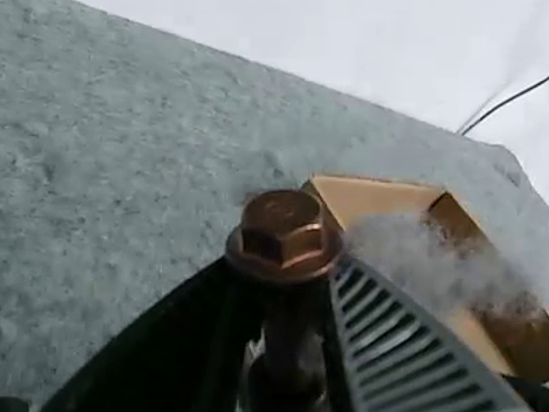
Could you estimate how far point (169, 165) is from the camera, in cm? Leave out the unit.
37.0
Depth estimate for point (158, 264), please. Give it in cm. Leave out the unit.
30.4
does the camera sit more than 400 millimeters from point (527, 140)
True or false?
True.
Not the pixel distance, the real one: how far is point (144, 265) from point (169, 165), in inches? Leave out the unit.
3.5
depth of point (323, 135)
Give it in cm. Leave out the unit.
52.4
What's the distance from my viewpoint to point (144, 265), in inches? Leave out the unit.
11.8
